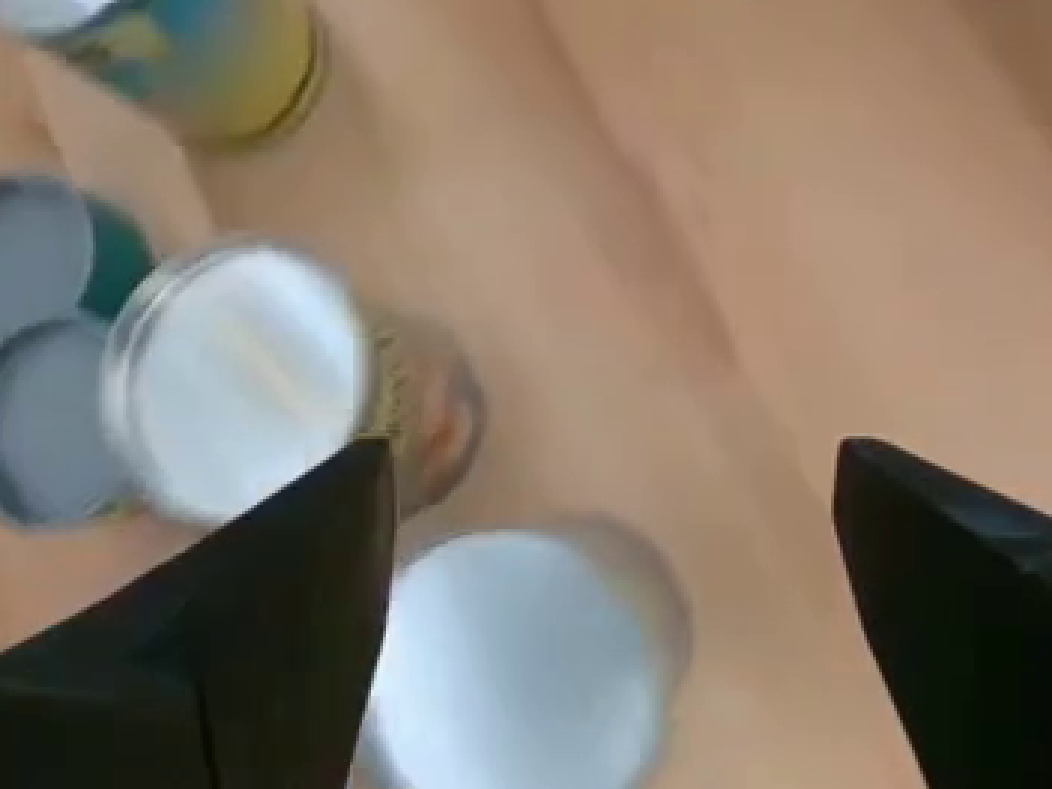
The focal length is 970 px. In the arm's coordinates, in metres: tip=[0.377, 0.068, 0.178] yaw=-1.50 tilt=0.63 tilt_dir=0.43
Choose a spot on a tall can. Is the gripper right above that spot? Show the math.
Tall can: at (261, 372)
Going straight down, the gripper lands at: (722, 508)
Offset right in the picture ≈ -0.097 m
Offset up in the picture ≈ 0.029 m
Picture right, in the arm's axes = (cos(yaw), sin(yaw)) = (cos(-1.50), sin(-1.50)) = (0.071, -0.997)
Picture up, in the arm's axes = (-sin(yaw), cos(yaw)) = (0.997, 0.071)
Move = offset right × picture right + offset up × picture up = -0.097 × (0.071, -0.997) + 0.029 × (0.997, 0.071) = (0.022, 0.099) m
Target = tip + move = (0.377, 0.068) + (0.022, 0.099) = (0.399, 0.167) m
Distance to move = √(0.022² + 0.099²) = 0.101 m
Lined up (within 0.02 m)? 0.101 ≥ 0.02, so no
